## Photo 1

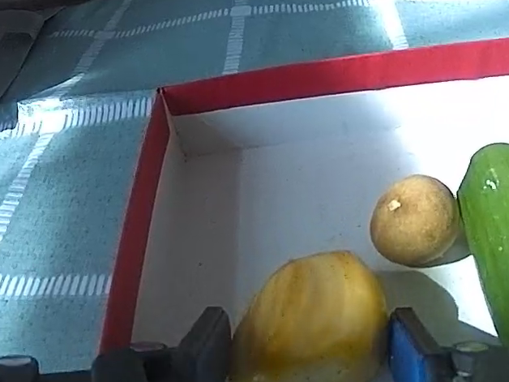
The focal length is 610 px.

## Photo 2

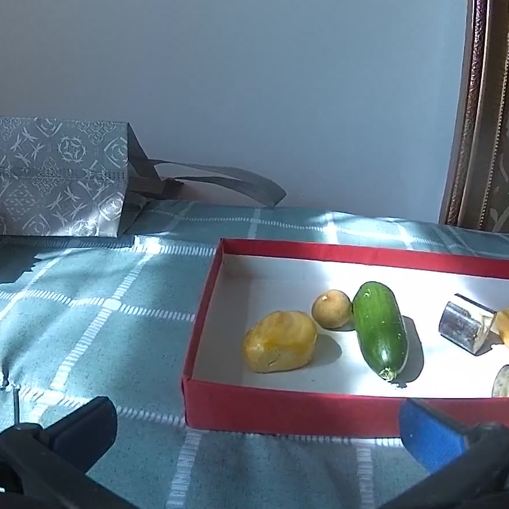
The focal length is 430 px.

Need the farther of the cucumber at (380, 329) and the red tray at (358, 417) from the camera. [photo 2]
cucumber

